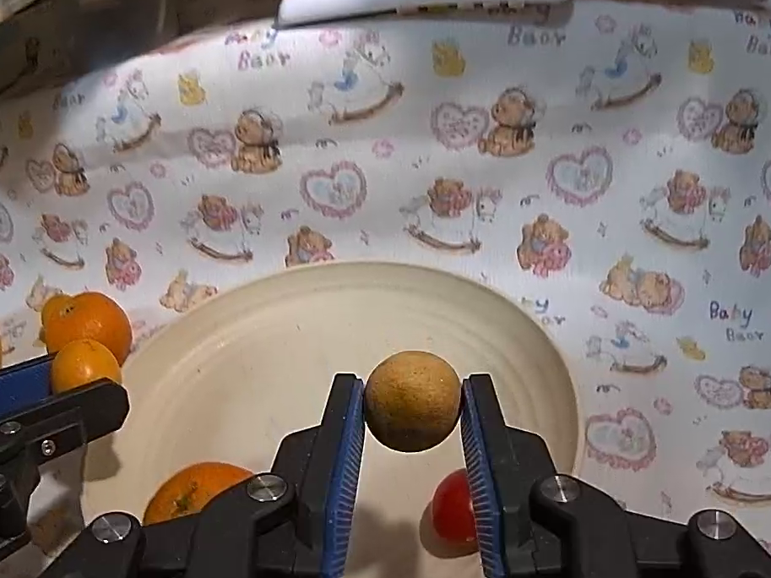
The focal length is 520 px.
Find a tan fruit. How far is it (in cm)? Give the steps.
Pixel: (414, 388)
Edges: (412, 351), (412, 451)
Size in the image = 451 - 351 = 100 px
Actual size: about 2.3 cm
Depth = focal length * actual size / size in the image = 520 * 2.3 / 100 = 12.0 cm
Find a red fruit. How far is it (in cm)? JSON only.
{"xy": [452, 506], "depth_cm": 14.8}
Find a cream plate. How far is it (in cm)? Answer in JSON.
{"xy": [241, 373], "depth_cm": 23.1}
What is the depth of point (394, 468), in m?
0.183
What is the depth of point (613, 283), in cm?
27.5
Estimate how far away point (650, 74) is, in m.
0.230
